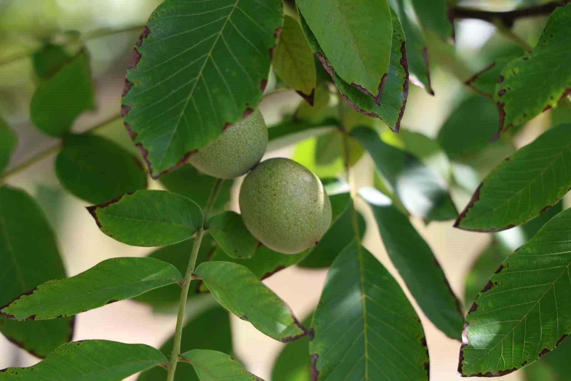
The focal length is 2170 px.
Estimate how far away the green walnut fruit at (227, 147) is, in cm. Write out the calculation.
Endpoints: (194, 167), (262, 115)
Actual span ≈ 3.8 cm
Span in the image = √((262 - 194)² + (167 - 115)²) = 86 px
Depth = focal length × actual span / span in the image = 2170 × 3.8 / 86 = 95.9 cm
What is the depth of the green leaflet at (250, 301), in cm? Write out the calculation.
Endpoints: (205, 261), (293, 340)
Actual span ≈ 4.9 cm
Span in the image = √((293 - 205)² + (340 - 261)²) = 118 px
Depth = focal length × actual span / span in the image = 2170 × 4.9 / 118 = 90.1 cm
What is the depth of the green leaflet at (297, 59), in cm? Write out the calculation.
Endpoints: (286, 15), (311, 105)
Actual span ≈ 4.1 cm
Span in the image = √((311 - 286)² + (105 - 15)²) = 93 px
Depth = focal length × actual span / span in the image = 2170 × 4.1 / 93 = 95.7 cm
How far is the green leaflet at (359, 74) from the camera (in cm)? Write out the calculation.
Endpoints: (328, 0), (398, 131)
Actual span ≈ 6.1 cm
Span in the image = √((398 - 328)² + (131 - 0)²) = 149 px
Depth = focal length × actual span / span in the image = 2170 × 6.1 / 149 = 88.8 cm
